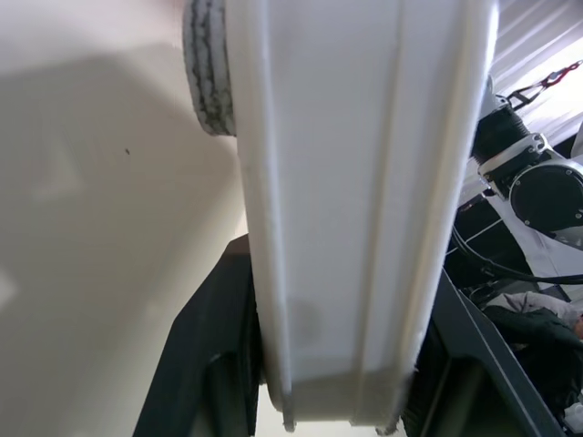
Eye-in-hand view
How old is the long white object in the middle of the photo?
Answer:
I can't tell how old the white object is from the photo.
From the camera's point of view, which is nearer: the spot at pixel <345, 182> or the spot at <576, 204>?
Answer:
Closer: the spot at pixel <345, 182>
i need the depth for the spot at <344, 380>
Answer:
6.4 cm from the camera.
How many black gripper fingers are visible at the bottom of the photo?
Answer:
Two
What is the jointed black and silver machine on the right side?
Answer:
A robot arm
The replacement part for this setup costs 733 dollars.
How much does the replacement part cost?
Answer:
The replacement part costs 733 dollars.
